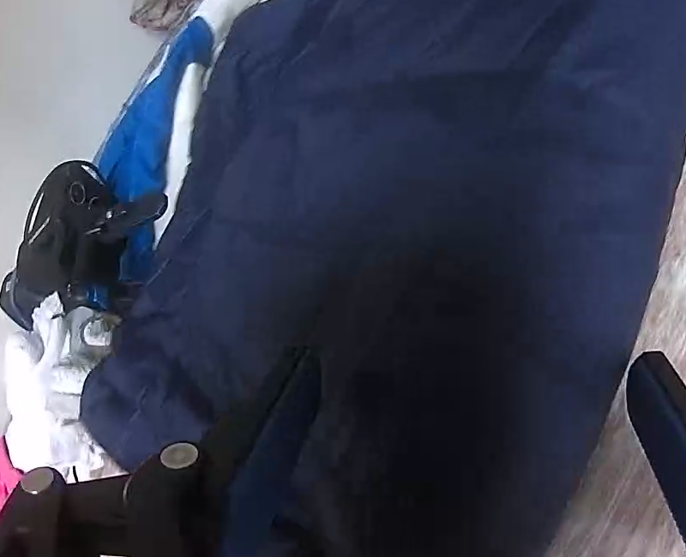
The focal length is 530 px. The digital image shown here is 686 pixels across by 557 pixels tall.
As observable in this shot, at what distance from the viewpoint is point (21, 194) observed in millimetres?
2373

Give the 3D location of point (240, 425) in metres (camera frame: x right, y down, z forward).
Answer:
(-0.018, 0.025, 0.089)

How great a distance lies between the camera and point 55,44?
220.1cm

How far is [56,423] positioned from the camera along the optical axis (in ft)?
1.15

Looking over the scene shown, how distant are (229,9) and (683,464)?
47.1 centimetres

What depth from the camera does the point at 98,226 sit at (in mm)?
314

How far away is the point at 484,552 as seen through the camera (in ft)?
0.39

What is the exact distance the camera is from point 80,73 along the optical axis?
231.1 centimetres

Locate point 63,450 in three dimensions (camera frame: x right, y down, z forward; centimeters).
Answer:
(-22.5, 13.7, 36.4)

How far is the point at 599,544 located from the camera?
121mm

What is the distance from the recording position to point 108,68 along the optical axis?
7.778 ft

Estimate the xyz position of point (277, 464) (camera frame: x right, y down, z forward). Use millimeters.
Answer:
(-13, 33, 90)

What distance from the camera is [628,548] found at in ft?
0.38

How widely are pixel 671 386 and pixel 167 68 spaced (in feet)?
1.42

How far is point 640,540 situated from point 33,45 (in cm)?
287.7
